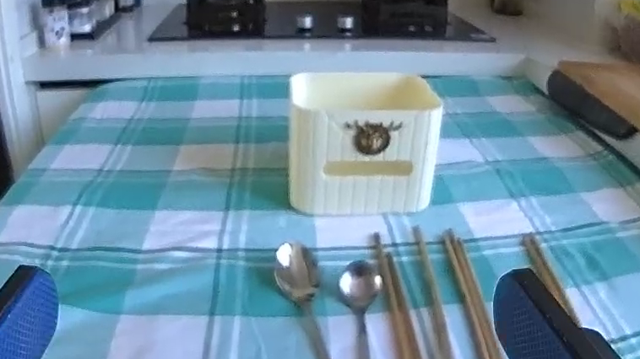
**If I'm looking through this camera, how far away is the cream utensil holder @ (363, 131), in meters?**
In camera coordinates, the cream utensil holder @ (363, 131) has a depth of 0.523 m.

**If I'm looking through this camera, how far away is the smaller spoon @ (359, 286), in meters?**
In camera coordinates, the smaller spoon @ (359, 286) has a depth of 0.431 m.

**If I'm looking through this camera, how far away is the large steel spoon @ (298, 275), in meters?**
In camera coordinates, the large steel spoon @ (298, 275) has a depth of 0.448 m.

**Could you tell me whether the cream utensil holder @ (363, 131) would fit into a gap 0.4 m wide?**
yes

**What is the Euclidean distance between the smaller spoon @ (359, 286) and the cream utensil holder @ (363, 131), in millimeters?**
The actual distance between the smaller spoon @ (359, 286) and the cream utensil holder @ (363, 131) is close to 163 mm.

